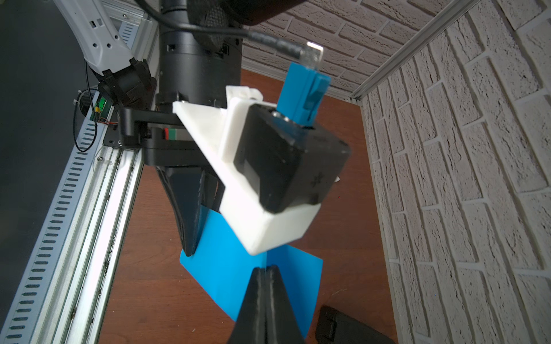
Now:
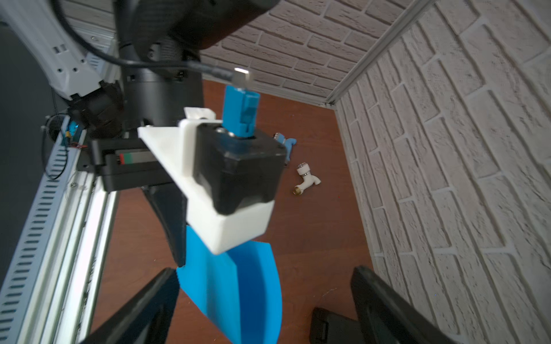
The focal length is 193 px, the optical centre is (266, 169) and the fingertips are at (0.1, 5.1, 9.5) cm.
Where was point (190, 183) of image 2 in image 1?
[231, 171]
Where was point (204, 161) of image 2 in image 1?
[255, 148]
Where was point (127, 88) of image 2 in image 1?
[165, 58]
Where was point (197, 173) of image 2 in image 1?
[241, 160]
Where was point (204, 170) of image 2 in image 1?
[252, 157]
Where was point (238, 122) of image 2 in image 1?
[300, 107]
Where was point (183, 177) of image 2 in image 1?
[224, 162]
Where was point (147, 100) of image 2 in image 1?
[184, 73]
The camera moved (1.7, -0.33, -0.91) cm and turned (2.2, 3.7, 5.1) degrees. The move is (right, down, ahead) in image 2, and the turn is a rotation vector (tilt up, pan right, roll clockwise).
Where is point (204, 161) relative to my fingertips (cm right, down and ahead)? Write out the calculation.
Match in image 1: (255, 148)
Lens distortion: small
Corrected for the turn = (255, 148) rotated by (-2.2, -3.7, -5.1) degrees = (241, 157)
Shift in x = 241 - 204 = 37 px
Pixels from centre = 241 - 266 = -25 px
Depth = (focal length * move right - pixels from centre * move ahead) / shift = (193 * 1.7 - (-25) * (-0.91)) / 37 = (328.1 - 22.75) / 37 = 305.35 / 37 = 8.3 cm
Right of the camera = (x - centre x) * depth / focal length = (204 - 266) * 8.3 / 193 = -2.7 cm
Down from the camera = (y - centre y) * depth / focal length = (161 - 169) * 8.3 / 193 = -0.3 cm
Offset = (right, down, depth) - fingertips = (-2.7, -0.3, 8.3) - (0.1, 5.1, 9.5) = (-2.8, -5.4, -1.2) cm
Is that point where the fingertips would close? no
